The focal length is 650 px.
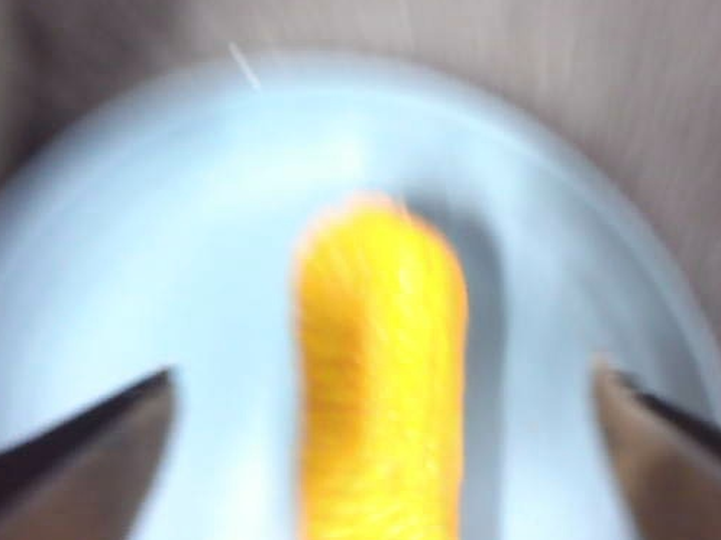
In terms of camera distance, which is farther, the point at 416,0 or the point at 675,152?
the point at 416,0

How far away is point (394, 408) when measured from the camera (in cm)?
14.0

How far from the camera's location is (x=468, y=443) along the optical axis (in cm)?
16.8

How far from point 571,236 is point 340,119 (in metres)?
0.068

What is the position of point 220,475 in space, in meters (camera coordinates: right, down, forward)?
(-0.037, 0.055, 0.179)

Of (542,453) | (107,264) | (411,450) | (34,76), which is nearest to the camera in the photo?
(411,450)

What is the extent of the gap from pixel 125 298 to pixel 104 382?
0.024 m

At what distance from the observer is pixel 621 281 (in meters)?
0.158

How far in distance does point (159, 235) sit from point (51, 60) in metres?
0.078

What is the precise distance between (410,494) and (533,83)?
0.117m

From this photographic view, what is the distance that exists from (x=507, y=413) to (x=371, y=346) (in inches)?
1.86

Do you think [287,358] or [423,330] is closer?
[423,330]

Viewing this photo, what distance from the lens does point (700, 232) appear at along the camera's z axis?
0.553 ft

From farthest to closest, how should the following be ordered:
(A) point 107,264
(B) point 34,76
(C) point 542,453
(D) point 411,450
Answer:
(B) point 34,76, (A) point 107,264, (C) point 542,453, (D) point 411,450

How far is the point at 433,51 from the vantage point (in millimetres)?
190

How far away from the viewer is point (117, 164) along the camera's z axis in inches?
7.07

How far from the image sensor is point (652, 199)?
0.172 metres

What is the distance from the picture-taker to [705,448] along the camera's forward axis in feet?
0.317

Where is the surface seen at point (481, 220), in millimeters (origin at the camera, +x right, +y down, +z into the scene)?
(32, -13, 172)

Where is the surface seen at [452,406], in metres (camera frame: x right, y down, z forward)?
(0.020, 0.030, 0.143)

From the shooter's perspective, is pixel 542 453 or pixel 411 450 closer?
pixel 411 450

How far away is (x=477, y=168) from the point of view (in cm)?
16.9
